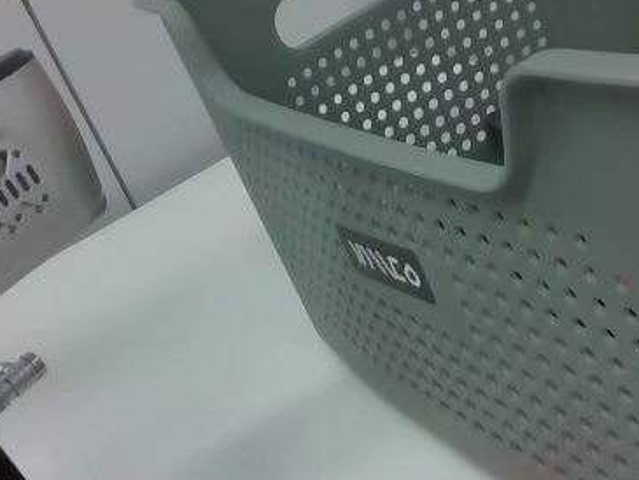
Input: Could you estimate how far pixel (459,183) is from the camera?
Output: about 283 mm
Input: Report the depth value at pixel (149,69).
Output: about 788 mm
Input: Is pixel (212,114) nearer to the point the photo was taken from than pixel (88,412)?
Output: yes
Input: Report the depth value at pixel (72,345).
Output: about 632 mm
Input: From pixel (212,114), how far is pixel (88,412)?
Output: about 199 mm
